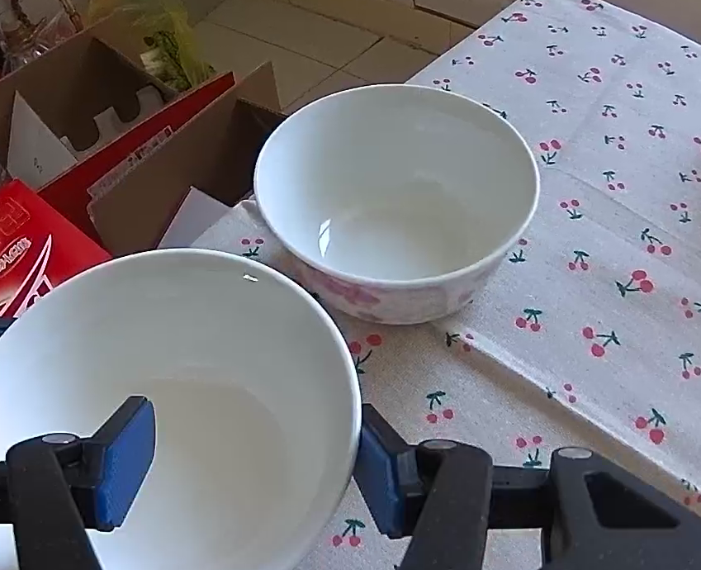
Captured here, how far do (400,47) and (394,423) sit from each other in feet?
4.18

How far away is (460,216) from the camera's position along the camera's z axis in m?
0.28

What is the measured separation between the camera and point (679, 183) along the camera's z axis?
29.1 cm

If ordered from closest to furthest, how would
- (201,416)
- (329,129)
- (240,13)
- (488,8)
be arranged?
(201,416) < (329,129) < (488,8) < (240,13)

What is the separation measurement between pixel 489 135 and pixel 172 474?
7.17 inches

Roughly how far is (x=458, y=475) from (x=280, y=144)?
7.26 inches

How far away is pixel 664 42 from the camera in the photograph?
0.36 metres

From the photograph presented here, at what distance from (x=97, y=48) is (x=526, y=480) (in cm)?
97.8

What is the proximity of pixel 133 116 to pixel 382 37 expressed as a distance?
2.189ft

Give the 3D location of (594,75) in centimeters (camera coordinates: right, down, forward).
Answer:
(15.4, -12.5, 34.3)

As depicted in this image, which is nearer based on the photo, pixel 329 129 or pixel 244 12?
pixel 329 129

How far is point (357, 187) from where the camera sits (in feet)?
0.92

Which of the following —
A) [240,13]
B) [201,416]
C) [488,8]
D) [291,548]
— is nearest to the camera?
[291,548]

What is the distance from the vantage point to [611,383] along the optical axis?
0.759ft

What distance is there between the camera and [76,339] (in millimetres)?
163

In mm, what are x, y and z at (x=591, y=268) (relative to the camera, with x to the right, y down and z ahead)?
(109, -7, 263)

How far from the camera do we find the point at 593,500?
8.8 cm

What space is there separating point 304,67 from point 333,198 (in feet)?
3.82

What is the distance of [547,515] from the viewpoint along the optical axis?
0.09 m

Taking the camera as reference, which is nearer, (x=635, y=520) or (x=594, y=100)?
(x=635, y=520)

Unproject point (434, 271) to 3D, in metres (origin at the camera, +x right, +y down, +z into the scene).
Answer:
(0.037, -0.006, 0.268)

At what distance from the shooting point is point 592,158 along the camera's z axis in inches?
11.87
